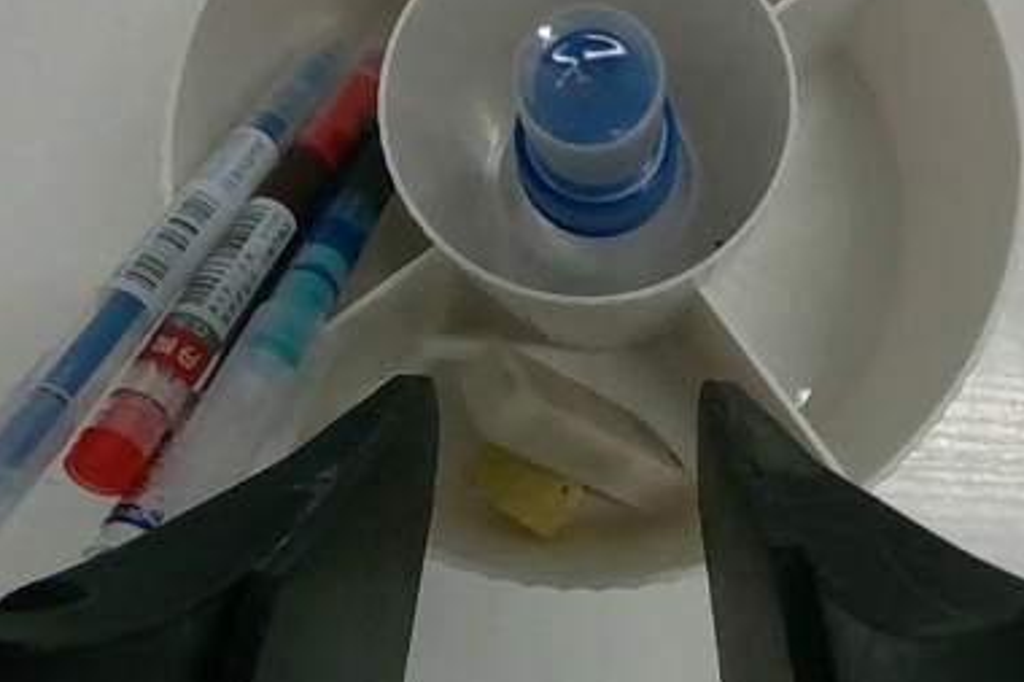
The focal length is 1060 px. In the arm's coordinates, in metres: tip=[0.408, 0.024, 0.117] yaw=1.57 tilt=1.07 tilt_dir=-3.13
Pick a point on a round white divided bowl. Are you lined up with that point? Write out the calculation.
Round white divided bowl: at (448, 101)
Spot straight below the gripper: (576, 416)
Offset right in the picture: about -0.018 m
Offset up in the picture: about 0.045 m
Picture right, in the arm's axes = (cos(yaw), sin(yaw)) = (cos(1.57), sin(1.57)) = (0.001, 1.000)
Picture up, in the arm's axes = (-sin(yaw), cos(yaw)) = (-1.000, 0.001)
Move = offset right * picture right + offset up * picture up = -0.018 * (0.001, 1.000) + 0.045 * (-1.000, 0.001) = (-0.045, -0.018) m
Target = tip + move = (0.408, 0.024) + (-0.045, -0.018) = (0.363, 0.006) m
Distance to move = sqrt((-0.045)^2 + (-0.018)^2) = 0.048 m
Lined up (within 0.02 m)? 0.048 >= 0.02, so no
